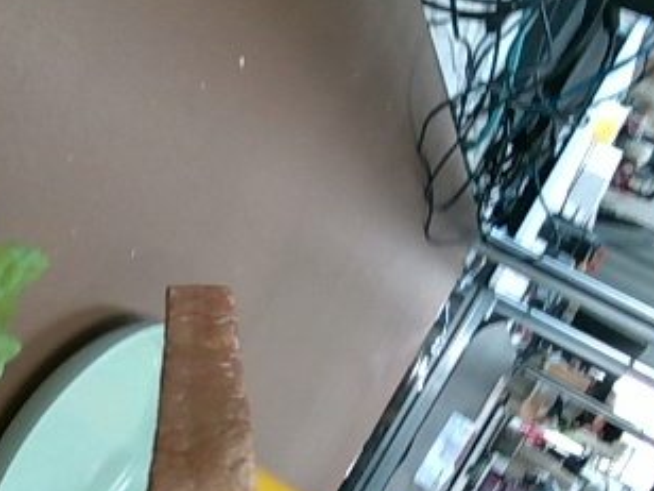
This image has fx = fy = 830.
Query: From this vantage point, how far off is the surface at (296, 162)? A rough figure will do.
Result: approximately 63 cm
Query: What is the depth value of the surface at (525, 86)? A rough figure will do.
Result: approximately 105 cm
Query: Camera-to-surface at (143, 277) range? A rough figure will do.
Result: approximately 50 cm
Query: Okay, how far behind the surface at (185, 260) does the surface at (351, 162) sit? A rough figure will do.
Result: approximately 19 cm
Query: Can you tell how far the surface at (525, 20) is from the camera? A rough figure will do.
Result: approximately 93 cm
Query: Depth of the surface at (54, 294) from the viewer? A rough figure will do.
Result: approximately 43 cm
